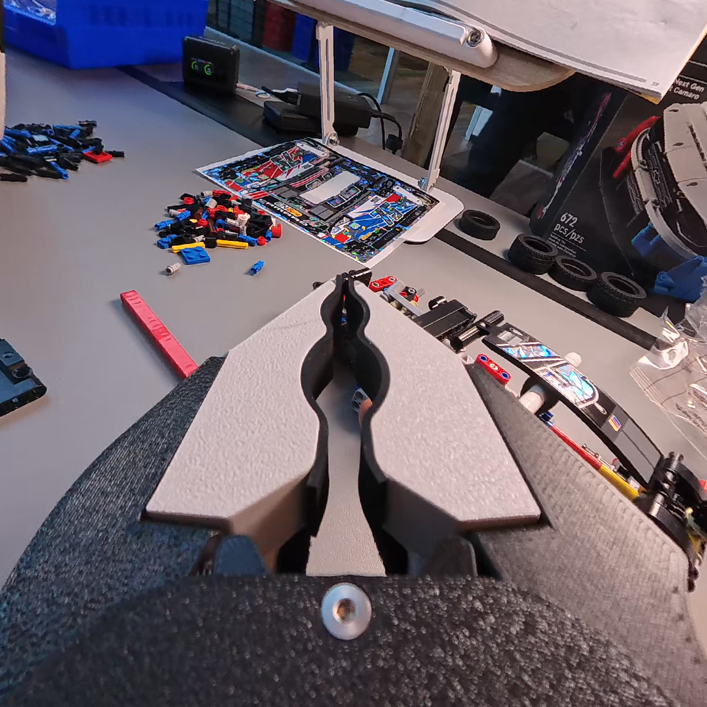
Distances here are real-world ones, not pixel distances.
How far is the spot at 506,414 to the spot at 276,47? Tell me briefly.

I'd say 5719 millimetres.

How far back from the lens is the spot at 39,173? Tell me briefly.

About 317 millimetres from the camera.

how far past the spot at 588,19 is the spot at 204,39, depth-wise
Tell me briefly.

Depth difference is 286 millimetres.

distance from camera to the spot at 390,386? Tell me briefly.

Looks like 90 millimetres.

